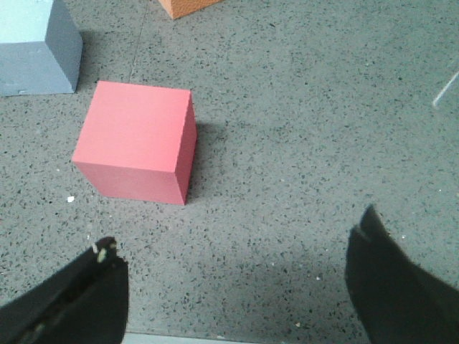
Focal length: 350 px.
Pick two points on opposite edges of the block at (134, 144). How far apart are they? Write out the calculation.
Real size ~ 8.0 cm
Opposite edges: (128, 198), (141, 85)
Size in the image = sqrt((141 - 128)**2 + (198 - 85)**2) = 114 px
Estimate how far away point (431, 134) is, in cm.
28.7
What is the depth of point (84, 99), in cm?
30.2
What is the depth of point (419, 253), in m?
0.244
